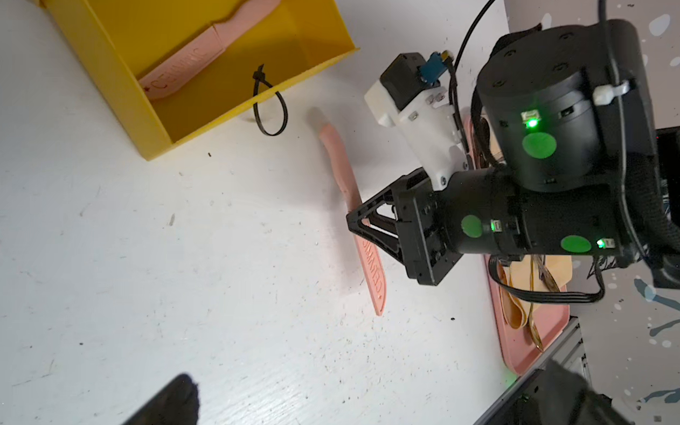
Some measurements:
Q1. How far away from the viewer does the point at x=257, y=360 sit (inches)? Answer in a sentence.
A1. The point at x=257, y=360 has a depth from the camera of 11.9in.

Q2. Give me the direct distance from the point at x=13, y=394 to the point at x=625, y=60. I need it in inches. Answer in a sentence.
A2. The point at x=625, y=60 lies at a distance from the point at x=13, y=394 of about 13.4in.

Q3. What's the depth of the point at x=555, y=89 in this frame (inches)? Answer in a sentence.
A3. From where the picture was taken, the point at x=555, y=89 is about 5.8in away.

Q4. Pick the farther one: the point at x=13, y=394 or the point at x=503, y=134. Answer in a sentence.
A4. Between the point at x=503, y=134 and the point at x=13, y=394, the one that lies farther from the camera is the point at x=13, y=394.

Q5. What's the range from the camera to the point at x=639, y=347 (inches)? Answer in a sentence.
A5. The estimated depth of the point at x=639, y=347 from the camera is 26.8in.

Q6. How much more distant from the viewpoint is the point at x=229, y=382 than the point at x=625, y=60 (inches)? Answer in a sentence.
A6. The point at x=229, y=382 is farther from the camera than the point at x=625, y=60 by 5.8in.

